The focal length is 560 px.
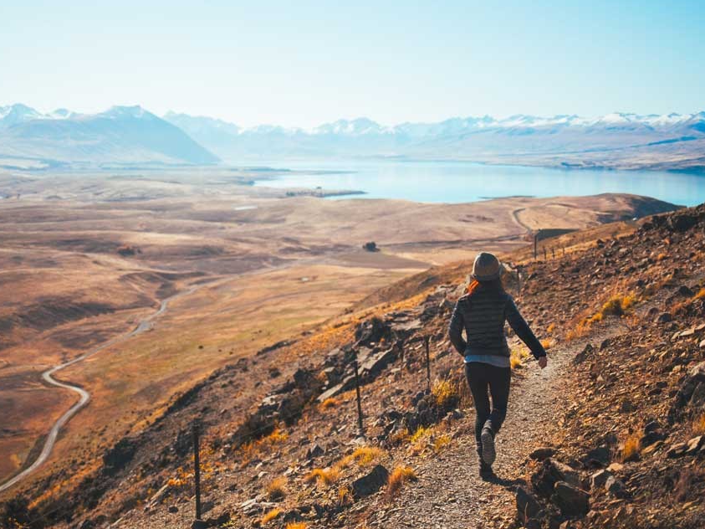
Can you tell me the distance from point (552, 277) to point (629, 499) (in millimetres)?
18525

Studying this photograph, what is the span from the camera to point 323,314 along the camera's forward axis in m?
73.0

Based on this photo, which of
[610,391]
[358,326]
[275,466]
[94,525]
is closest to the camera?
[610,391]

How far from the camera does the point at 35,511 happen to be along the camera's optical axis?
24.5m

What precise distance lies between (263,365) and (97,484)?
13492mm

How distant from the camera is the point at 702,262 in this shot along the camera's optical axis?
651 inches

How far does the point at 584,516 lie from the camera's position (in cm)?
696

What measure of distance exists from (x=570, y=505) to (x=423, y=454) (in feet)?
12.3

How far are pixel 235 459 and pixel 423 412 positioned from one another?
343 inches

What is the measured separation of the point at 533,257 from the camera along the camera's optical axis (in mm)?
48141

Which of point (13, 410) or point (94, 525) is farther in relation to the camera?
point (13, 410)

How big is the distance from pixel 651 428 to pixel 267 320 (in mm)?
68820

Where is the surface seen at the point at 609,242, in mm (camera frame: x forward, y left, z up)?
(27001, -12010, 1025)

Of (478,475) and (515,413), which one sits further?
(515,413)

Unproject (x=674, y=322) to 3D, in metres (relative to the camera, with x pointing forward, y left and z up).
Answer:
(12.22, -6.80, -1.24)

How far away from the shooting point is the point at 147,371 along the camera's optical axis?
2293 inches

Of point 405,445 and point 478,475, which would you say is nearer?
point 478,475

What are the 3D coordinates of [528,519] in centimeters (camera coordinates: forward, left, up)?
(723, -223, -324)

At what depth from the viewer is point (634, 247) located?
884 inches

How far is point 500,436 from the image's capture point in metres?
9.86

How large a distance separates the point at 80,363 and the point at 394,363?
57.2 metres

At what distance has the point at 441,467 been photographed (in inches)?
379

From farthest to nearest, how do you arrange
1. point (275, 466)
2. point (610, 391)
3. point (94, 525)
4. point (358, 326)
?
point (358, 326) → point (94, 525) → point (275, 466) → point (610, 391)
